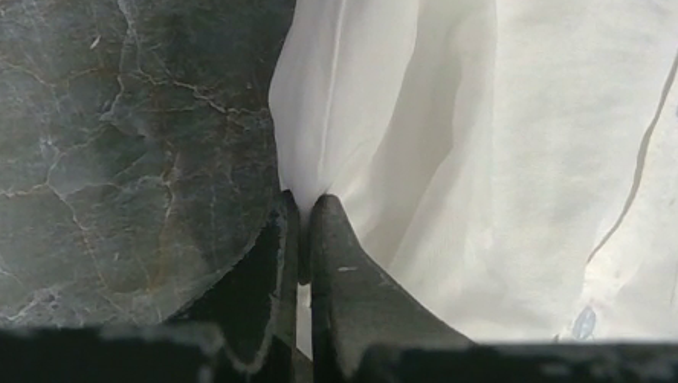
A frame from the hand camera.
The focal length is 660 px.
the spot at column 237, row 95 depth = 7.4 in.
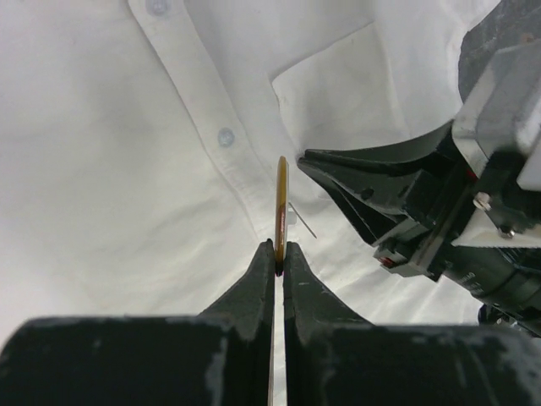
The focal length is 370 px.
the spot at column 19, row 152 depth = 8.0 in.
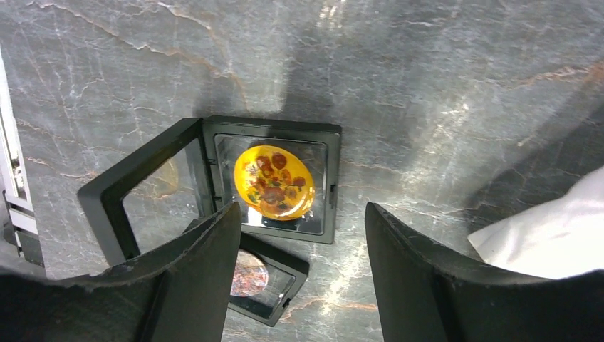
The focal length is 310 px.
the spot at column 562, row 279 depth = 1.6 in.
